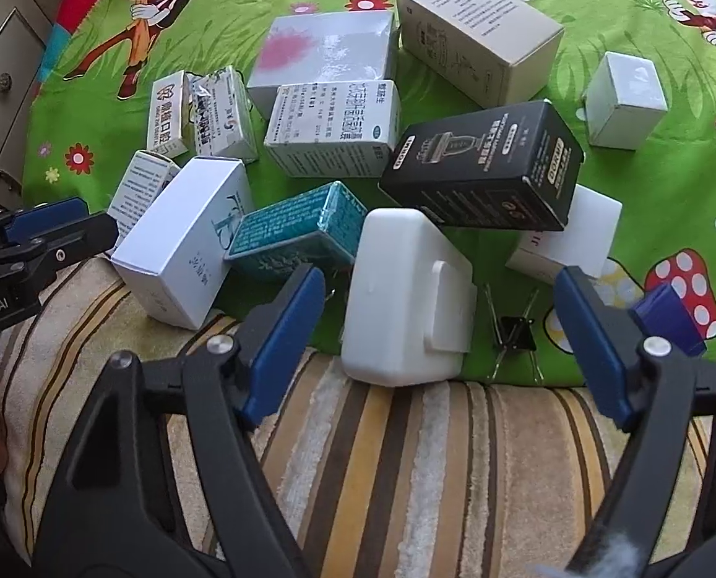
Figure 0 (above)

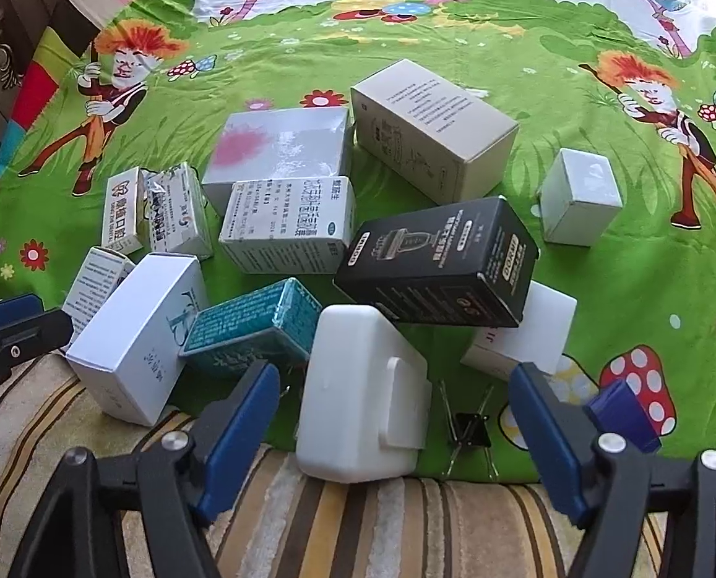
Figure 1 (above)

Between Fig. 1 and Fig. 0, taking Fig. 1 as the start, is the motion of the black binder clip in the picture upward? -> yes
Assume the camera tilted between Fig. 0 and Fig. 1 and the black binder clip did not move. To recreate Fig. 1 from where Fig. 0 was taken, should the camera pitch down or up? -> up
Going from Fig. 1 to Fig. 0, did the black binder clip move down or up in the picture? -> up
